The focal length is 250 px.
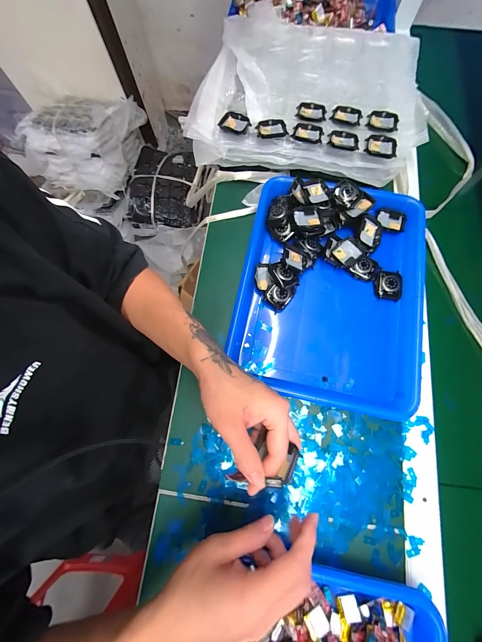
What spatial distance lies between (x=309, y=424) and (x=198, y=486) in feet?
0.527

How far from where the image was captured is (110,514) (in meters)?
0.350

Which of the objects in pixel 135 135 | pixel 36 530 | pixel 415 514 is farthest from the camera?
pixel 135 135

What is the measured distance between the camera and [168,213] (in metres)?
1.034

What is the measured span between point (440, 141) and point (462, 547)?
0.627 m

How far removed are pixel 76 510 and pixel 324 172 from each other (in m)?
0.578

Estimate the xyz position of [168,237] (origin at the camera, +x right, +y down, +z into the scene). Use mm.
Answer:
(-314, -360, 1098)

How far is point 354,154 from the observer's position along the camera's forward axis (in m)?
0.391

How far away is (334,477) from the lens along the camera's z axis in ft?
1.037

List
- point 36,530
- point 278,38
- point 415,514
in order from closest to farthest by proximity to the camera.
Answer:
point 36,530, point 415,514, point 278,38

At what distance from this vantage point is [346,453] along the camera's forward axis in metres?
0.323

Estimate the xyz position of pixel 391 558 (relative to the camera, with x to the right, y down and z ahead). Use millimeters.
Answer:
(172, 273, 293)

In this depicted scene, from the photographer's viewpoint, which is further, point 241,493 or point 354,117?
point 354,117

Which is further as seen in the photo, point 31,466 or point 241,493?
point 241,493

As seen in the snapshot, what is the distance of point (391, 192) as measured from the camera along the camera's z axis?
392 millimetres

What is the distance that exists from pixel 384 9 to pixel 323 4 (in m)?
0.176

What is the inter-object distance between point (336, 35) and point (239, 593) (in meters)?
0.770

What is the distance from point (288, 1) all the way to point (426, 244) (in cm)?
52.5

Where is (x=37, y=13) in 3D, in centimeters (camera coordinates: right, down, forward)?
(-67.8, -102.5, 84.9)

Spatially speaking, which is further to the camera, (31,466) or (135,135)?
(135,135)

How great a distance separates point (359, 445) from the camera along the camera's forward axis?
32.6 cm

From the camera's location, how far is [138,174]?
3.440 ft

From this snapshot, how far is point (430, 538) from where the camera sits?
0.297 m
